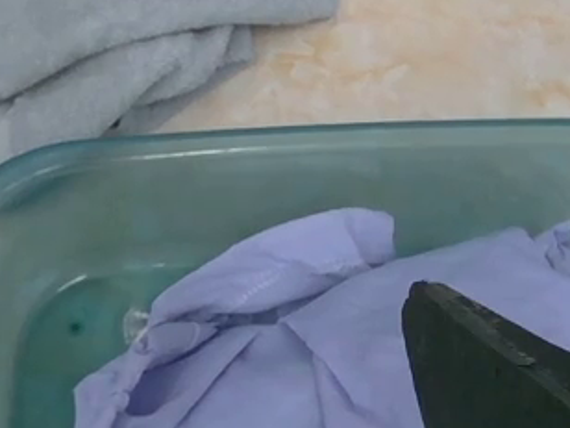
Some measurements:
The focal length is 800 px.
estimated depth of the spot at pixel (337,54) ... 47.3 centimetres
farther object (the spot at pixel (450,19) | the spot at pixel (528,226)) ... the spot at pixel (450,19)
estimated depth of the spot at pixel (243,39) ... 44.2 centimetres
